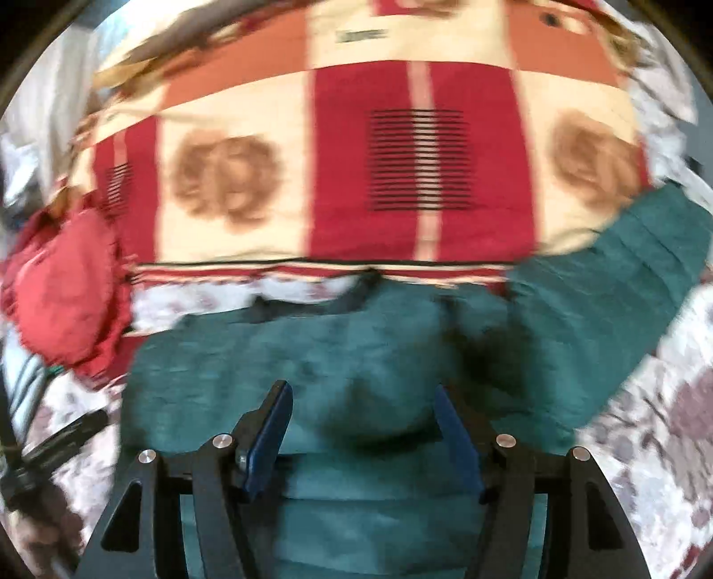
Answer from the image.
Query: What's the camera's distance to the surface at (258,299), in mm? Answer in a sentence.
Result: The depth is 324 mm.
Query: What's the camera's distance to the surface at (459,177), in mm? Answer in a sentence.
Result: The depth is 271 mm.
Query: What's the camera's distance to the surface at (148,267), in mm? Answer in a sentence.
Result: The depth is 369 mm.
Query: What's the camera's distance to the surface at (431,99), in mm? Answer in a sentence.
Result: The depth is 245 mm.
